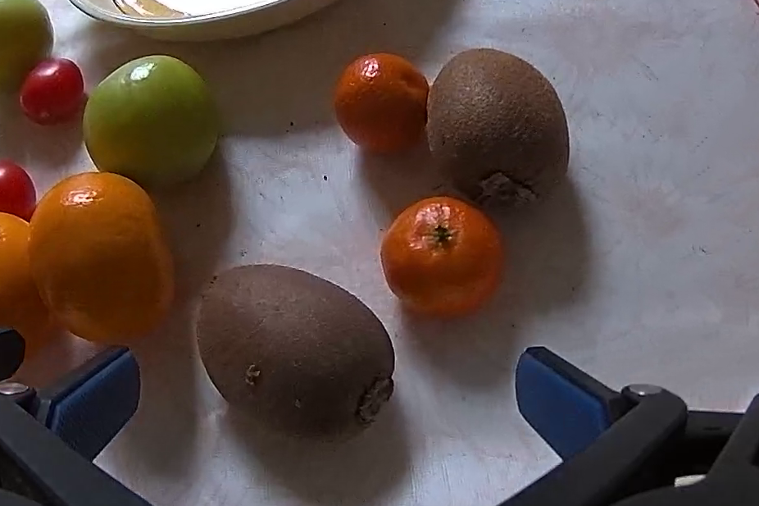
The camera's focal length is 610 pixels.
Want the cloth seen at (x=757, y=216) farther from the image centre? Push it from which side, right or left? Left.
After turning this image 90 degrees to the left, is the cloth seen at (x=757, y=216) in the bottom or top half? Top.
